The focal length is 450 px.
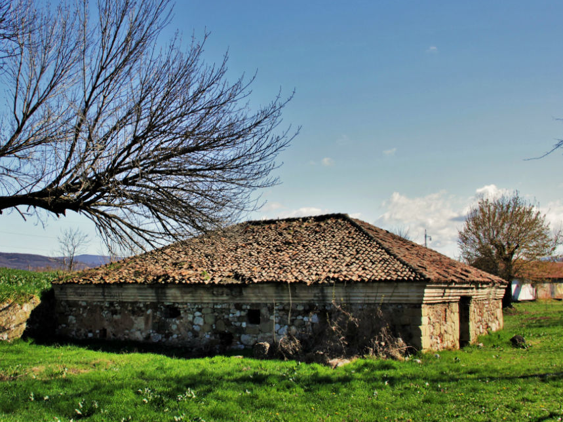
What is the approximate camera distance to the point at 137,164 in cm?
858

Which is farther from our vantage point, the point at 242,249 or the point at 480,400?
the point at 242,249

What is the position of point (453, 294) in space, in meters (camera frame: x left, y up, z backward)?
(-5.21, -2.59, -14.66)

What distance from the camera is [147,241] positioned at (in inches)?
366

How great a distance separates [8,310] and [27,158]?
7.18m

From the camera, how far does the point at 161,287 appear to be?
14.5 meters

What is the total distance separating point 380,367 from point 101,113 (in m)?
8.11

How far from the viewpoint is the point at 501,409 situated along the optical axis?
747 cm

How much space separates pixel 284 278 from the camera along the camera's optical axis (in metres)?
13.1

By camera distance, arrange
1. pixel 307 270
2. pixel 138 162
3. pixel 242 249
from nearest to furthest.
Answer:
pixel 138 162 < pixel 307 270 < pixel 242 249

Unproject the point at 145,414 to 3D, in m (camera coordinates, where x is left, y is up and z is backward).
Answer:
(2.05, -3.07, -6.56)

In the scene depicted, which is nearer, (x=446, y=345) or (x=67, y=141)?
(x=67, y=141)

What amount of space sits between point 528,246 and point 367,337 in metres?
27.3

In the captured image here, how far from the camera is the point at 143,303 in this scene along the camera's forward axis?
14.7 meters

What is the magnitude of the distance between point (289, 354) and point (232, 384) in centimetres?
397

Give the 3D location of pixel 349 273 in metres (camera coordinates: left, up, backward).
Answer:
(-1.85, -1.76, -12.94)

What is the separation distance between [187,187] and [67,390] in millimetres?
4425

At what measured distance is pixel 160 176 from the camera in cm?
901

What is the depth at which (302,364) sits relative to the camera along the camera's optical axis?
418 inches

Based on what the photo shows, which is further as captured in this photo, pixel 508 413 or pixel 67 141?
pixel 67 141

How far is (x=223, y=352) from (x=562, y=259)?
133ft

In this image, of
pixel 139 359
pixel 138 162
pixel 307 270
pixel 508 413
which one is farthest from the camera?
pixel 307 270

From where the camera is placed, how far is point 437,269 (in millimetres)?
14684
